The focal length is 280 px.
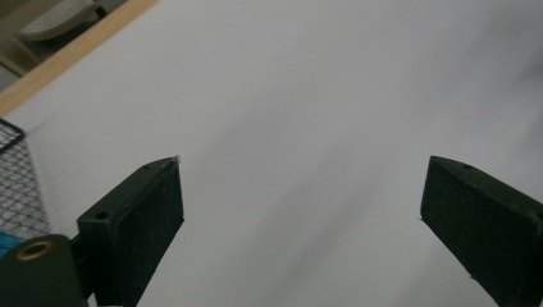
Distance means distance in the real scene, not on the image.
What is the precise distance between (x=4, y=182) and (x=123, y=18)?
24.5cm

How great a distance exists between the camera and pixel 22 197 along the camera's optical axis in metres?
0.272

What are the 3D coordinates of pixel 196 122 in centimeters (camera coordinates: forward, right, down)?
(26.2, -7.1, -3.0)

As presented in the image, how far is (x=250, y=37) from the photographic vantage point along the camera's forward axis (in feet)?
0.974

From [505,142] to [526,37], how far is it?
0.330 ft

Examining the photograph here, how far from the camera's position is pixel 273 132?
236mm

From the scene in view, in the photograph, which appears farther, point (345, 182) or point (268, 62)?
point (268, 62)

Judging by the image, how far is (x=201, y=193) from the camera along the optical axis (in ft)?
0.742

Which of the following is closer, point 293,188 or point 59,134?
point 293,188

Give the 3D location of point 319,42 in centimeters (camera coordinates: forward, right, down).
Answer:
(27.1, 4.7, -10.9)

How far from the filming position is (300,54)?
0.884 feet

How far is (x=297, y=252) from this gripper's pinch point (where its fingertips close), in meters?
0.097

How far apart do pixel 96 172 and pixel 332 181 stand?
22.0cm

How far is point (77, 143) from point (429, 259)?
0.332 meters

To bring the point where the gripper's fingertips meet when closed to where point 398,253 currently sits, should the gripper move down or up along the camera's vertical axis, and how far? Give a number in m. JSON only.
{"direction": "down", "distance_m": 0.056}

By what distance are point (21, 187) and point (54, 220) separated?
0.069 m

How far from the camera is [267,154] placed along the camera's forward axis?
0.228 m

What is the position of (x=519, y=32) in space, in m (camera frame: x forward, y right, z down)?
(0.224, 0.201, -0.098)

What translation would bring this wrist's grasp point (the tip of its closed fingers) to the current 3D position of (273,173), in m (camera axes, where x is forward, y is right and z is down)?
(0.106, -0.008, 0.008)

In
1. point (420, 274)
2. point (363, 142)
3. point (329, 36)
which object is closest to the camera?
point (420, 274)

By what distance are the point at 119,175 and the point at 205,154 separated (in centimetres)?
8.6

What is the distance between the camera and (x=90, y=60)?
351mm

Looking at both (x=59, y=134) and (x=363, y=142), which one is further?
(x=59, y=134)

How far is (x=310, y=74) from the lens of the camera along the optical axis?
0.255 meters

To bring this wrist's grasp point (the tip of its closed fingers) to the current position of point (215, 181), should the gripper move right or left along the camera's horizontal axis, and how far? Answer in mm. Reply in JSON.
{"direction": "left", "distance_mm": 56}

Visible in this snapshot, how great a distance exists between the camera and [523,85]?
20.4cm

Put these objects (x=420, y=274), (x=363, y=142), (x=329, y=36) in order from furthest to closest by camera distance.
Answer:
(x=329, y=36) > (x=363, y=142) > (x=420, y=274)
